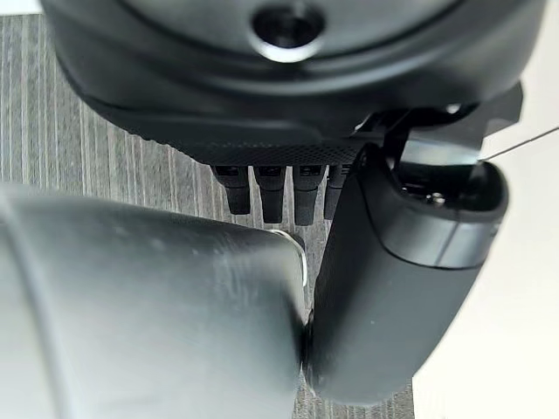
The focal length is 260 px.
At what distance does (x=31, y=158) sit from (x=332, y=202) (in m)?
0.613

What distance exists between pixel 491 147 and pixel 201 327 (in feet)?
1.335

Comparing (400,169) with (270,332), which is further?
(270,332)

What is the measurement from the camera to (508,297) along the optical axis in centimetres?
32.7

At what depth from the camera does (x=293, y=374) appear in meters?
0.103

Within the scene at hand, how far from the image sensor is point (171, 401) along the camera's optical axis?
60mm

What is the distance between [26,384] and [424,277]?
0.076 meters

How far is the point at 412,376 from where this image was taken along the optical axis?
0.088m

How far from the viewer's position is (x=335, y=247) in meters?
0.077

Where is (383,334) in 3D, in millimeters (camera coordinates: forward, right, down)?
(77, 26, 34)

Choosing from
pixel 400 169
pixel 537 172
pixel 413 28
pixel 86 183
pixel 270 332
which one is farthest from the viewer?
pixel 86 183

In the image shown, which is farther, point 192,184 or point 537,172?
point 192,184

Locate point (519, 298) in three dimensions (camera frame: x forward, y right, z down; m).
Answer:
(0.313, 0.269, 0.096)

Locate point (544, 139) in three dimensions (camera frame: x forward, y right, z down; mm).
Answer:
(277, 266, -83)

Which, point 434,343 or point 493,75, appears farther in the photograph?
point 434,343

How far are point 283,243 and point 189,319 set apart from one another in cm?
6.5

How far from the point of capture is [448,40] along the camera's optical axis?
0.043 metres

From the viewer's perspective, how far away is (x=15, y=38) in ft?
1.642

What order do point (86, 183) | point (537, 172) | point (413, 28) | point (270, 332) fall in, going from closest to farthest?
point (413, 28)
point (270, 332)
point (537, 172)
point (86, 183)

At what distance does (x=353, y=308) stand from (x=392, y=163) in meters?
0.041

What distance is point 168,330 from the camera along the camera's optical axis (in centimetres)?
6.2

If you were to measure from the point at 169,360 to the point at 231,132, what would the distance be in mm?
55

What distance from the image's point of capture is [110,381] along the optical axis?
0.050 meters
